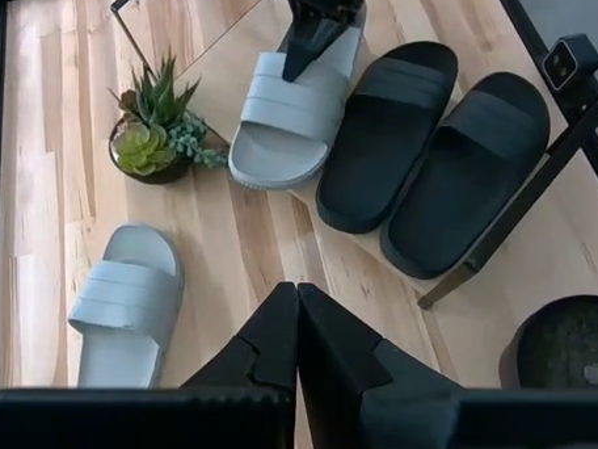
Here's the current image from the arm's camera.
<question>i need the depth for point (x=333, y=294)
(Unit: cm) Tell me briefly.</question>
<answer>Seen from the camera, point (x=333, y=294) lies at a depth of 47.4 centimetres.</answer>
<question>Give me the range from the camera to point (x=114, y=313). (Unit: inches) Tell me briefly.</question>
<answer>Point (x=114, y=313) appears at a camera distance of 16.5 inches.</answer>
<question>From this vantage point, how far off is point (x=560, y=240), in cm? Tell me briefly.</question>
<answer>From the viewpoint of this photo, point (x=560, y=240) is 47.2 centimetres away.</answer>
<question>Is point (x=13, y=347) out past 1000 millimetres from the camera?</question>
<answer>no</answer>
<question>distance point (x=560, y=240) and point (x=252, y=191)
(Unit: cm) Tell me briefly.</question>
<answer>A straight line from point (x=560, y=240) to point (x=252, y=191) would be 34.4 centimetres long.</answer>
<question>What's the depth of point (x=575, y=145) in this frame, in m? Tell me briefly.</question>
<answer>The range from the camera to point (x=575, y=145) is 0.308 metres.</answer>
